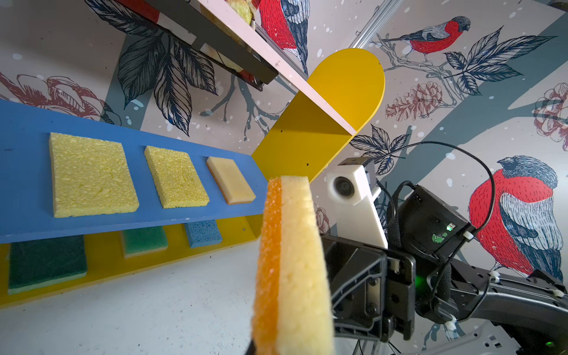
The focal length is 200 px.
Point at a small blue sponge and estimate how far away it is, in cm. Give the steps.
Pixel: (203, 233)
Edges: (187, 236), (219, 230)
Apparent size = √((219 − 187)² + (236 − 230)²) = 33 px
Real size ≈ 7.5 cm
Distance = focal length × real size ÷ apparent size = 200 × 7.5 ÷ 33 = 45.5 cm
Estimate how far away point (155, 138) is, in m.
0.401
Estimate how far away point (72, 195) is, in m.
0.226
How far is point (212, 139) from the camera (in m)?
0.741
